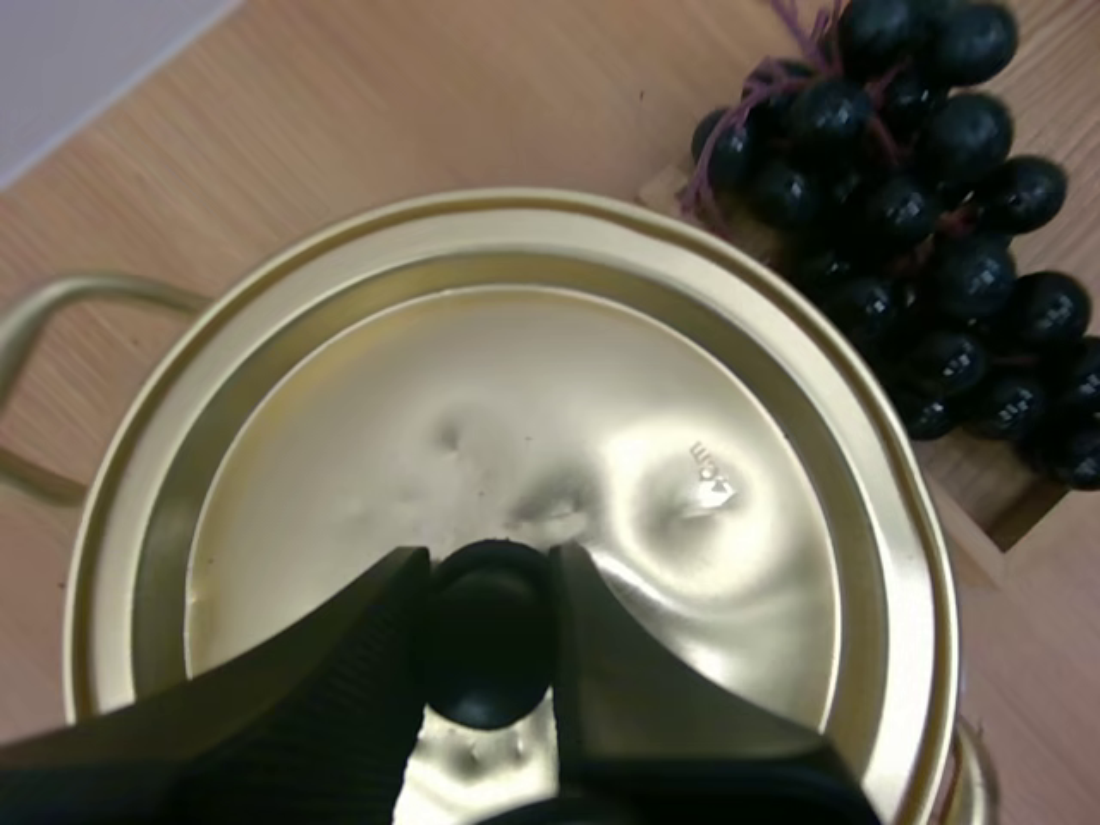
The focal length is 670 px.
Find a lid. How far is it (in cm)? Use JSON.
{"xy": [533, 368], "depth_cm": 15.0}
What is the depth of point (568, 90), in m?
0.271
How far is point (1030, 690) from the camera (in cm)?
23.7
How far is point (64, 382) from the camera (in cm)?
25.3
